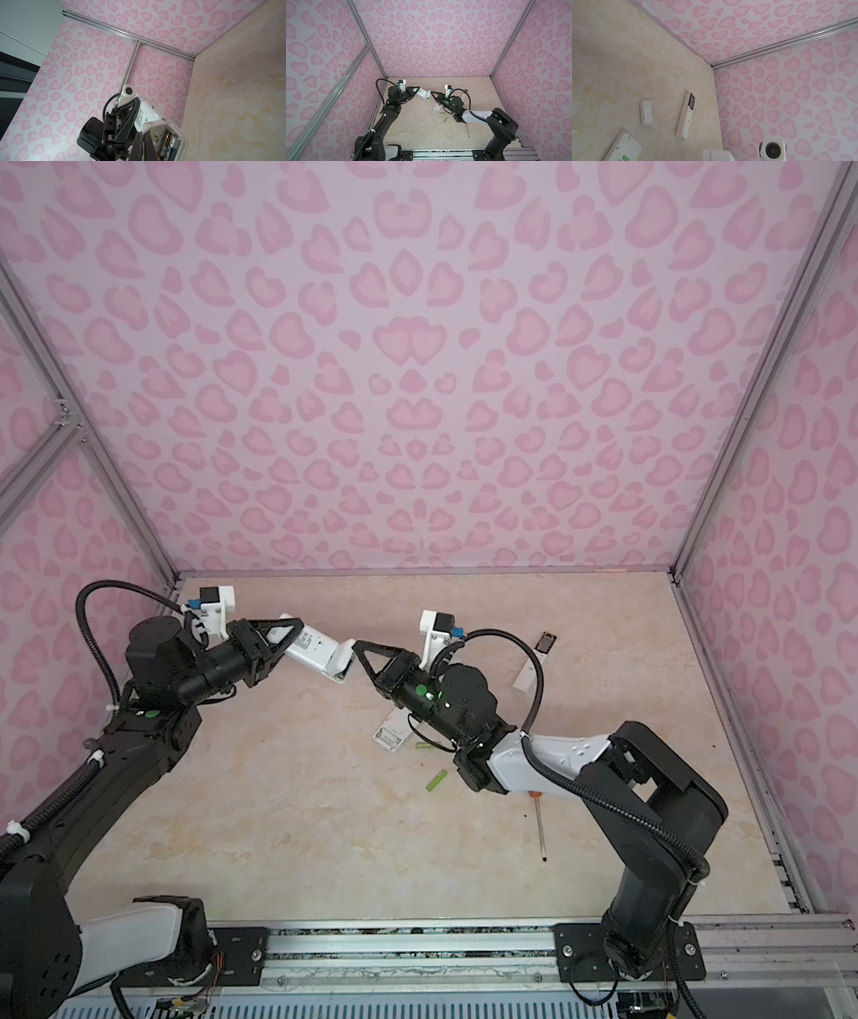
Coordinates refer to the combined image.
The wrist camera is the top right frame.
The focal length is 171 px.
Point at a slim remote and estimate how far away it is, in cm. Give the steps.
Position in the image: (685, 117)
Edge pixels: (680, 140), (691, 93)
Size in the image = √((691 - 680)² + (140 - 93)²) = 48 px
Real size ≈ 15.1 cm
Depth = focal length · real size / size in the image = 171 · 15.1 / 48 = 53.8 cm
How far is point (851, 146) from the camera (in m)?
0.71
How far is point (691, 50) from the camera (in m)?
0.78
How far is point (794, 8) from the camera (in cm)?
65.8
